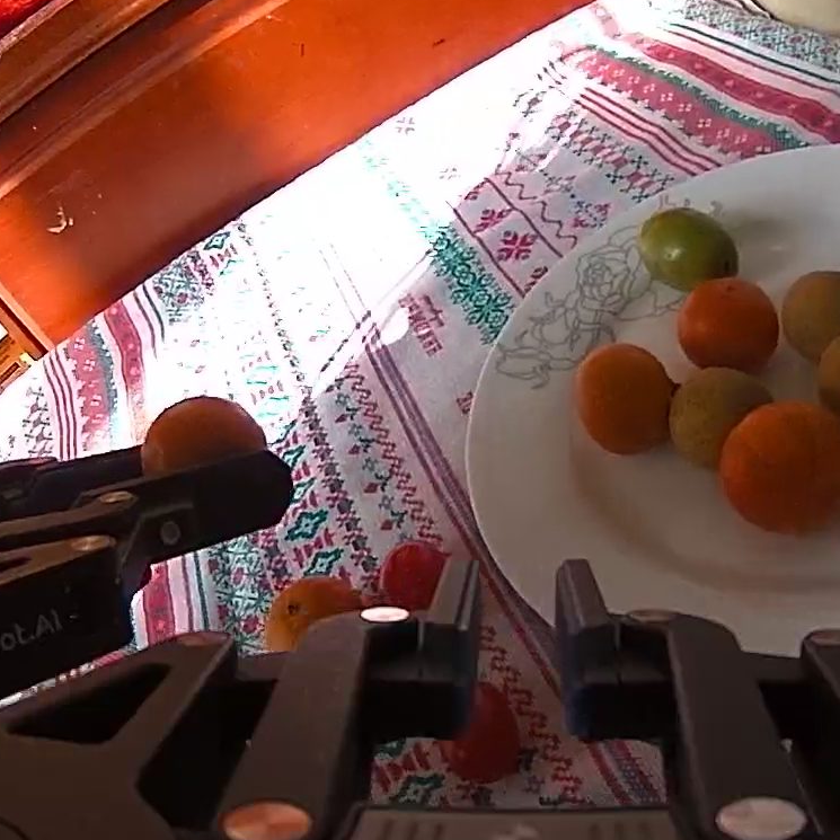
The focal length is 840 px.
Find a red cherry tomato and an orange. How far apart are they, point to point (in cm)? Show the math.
Red cherry tomato: pixel (483, 754), depth ≈ 18.8 cm
Orange: pixel (790, 454), depth ≈ 18.2 cm
Gap across the image ≈ 10.1 cm
Depth gap = 18.8 - 18.2 = 0.6 cm
Total distance = √(gap across the image² + depth gap²) = √(10.1² + 0.6²) = 10.1 cm
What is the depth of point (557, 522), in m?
0.222
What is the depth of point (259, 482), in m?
0.182
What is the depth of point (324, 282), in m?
0.364
